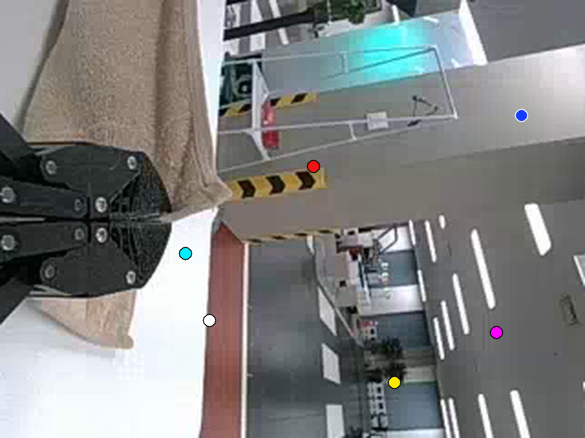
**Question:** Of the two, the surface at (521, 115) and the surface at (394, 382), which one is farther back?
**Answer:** surface at (394, 382)

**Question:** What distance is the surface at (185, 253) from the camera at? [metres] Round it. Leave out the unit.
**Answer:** 0.5

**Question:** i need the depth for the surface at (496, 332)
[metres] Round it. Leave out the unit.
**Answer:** 5.9

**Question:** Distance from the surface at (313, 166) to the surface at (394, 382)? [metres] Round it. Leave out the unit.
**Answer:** 13.4

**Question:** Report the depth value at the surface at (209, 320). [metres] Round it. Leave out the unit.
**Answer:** 2.5

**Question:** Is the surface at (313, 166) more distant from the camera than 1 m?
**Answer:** yes

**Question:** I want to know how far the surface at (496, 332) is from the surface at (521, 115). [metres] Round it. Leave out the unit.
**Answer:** 4.7

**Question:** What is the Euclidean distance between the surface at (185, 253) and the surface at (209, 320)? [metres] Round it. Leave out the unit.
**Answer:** 2.1

